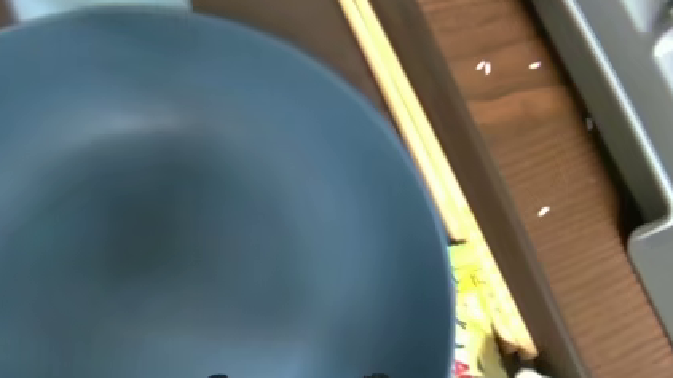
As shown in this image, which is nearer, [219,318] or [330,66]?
[219,318]

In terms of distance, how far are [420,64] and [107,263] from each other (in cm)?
17.4

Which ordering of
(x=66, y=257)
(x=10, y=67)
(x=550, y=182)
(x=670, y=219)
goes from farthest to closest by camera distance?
(x=550, y=182) > (x=670, y=219) > (x=66, y=257) > (x=10, y=67)

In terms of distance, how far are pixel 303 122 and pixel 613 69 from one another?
0.503ft

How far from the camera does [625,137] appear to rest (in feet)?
0.842

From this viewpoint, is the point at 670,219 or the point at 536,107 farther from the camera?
the point at 536,107

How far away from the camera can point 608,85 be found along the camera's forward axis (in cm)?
25.6

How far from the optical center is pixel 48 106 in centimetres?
18.7

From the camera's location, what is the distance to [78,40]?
17.8 cm

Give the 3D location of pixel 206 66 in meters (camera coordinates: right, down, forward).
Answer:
(-0.050, -0.046, 0.196)

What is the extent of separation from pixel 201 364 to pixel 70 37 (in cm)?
12.8

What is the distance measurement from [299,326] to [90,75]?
4.86 inches

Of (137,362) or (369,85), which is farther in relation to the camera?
(369,85)

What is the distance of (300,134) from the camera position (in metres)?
0.202

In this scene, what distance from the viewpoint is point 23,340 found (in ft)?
0.584

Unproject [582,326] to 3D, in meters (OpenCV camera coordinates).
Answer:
(0.116, 0.065, 0.251)

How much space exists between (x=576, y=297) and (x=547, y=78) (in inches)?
4.59

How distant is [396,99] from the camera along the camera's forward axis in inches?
10.01

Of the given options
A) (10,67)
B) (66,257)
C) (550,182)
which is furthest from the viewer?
(550,182)

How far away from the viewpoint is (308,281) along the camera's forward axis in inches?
8.04

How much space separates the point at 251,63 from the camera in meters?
0.193

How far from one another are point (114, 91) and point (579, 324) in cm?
23.2

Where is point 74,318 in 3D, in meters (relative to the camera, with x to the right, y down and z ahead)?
(-0.099, 0.049, 0.186)
